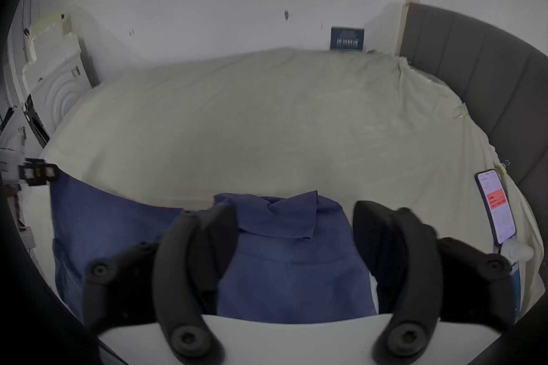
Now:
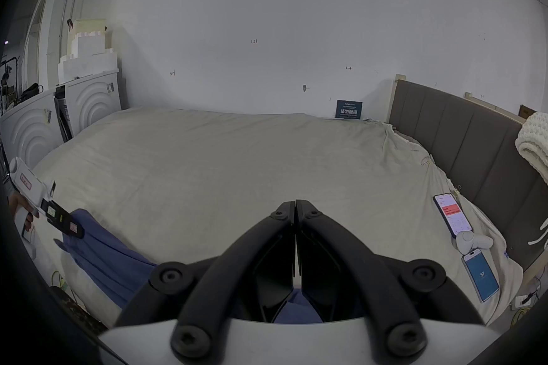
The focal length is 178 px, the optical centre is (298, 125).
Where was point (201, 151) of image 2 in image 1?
[147, 121]
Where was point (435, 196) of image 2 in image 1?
[477, 174]
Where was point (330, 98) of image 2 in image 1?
[321, 26]
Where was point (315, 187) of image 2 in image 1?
[293, 166]
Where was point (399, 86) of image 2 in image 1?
[412, 10]
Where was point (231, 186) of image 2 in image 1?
[168, 173]
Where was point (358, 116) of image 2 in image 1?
[359, 47]
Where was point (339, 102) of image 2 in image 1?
[334, 30]
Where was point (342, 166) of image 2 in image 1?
[339, 121]
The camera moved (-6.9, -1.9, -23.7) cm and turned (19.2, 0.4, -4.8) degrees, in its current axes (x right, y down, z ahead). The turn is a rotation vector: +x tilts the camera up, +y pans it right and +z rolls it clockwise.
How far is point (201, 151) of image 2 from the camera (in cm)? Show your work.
In image 1: (147, 121)
Lens distortion: too large to triangulate
Depth by eye: about 61.6 cm
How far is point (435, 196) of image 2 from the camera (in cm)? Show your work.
In image 1: (477, 174)
Lens distortion: too large to triangulate
Depth by eye: about 42.4 cm
